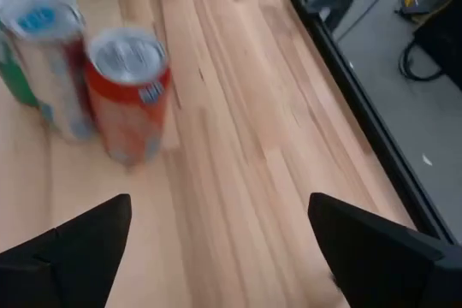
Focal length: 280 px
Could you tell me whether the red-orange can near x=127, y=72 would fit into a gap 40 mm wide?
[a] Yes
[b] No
[b]
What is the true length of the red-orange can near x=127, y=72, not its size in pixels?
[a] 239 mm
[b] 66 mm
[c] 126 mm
[c]
